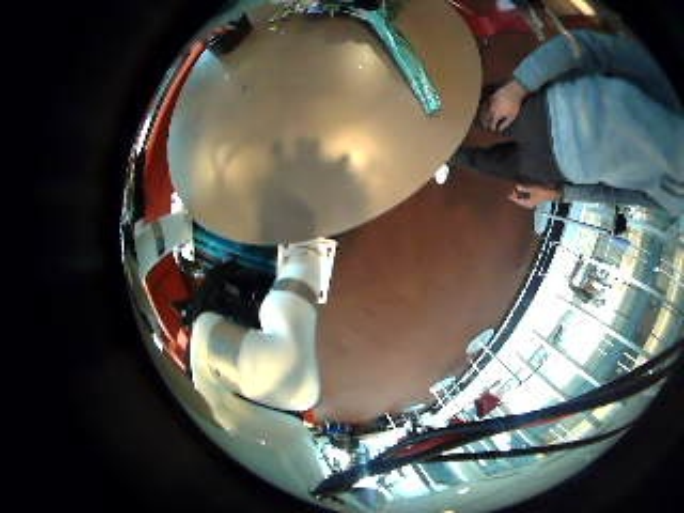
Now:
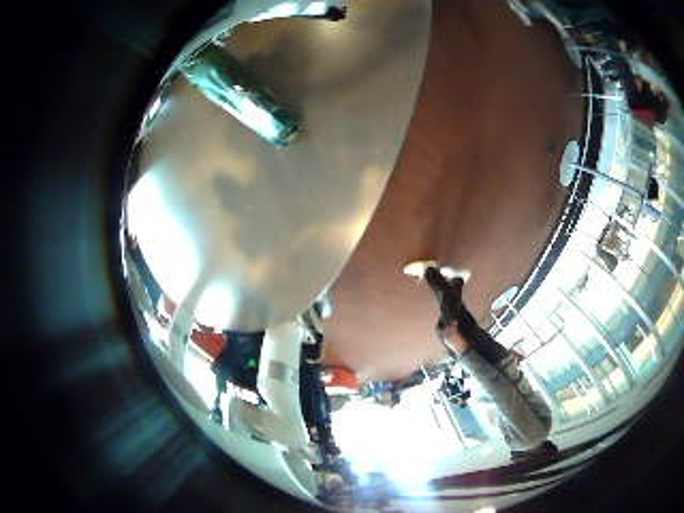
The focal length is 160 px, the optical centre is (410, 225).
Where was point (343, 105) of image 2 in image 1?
[449, 115]
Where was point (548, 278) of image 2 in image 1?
[523, 320]
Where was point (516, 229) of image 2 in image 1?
[494, 267]
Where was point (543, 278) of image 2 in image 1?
[519, 321]
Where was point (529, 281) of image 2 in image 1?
[504, 324]
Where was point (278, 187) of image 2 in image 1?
[416, 129]
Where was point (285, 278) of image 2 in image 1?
[388, 177]
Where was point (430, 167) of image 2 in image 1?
[431, 197]
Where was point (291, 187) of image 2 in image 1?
[422, 132]
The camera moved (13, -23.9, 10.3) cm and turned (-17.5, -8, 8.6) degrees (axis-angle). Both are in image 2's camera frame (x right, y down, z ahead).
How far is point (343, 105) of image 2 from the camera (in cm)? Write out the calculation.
Match in image 1: (449, 115)
Lens distortion: too large to triangulate
Estimated depth ≈ 10.2 cm
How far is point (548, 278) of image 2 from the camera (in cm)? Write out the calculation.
Match in image 1: (523, 320)
Lens distortion: too large to triangulate
Estimated depth ≈ 200.0 cm
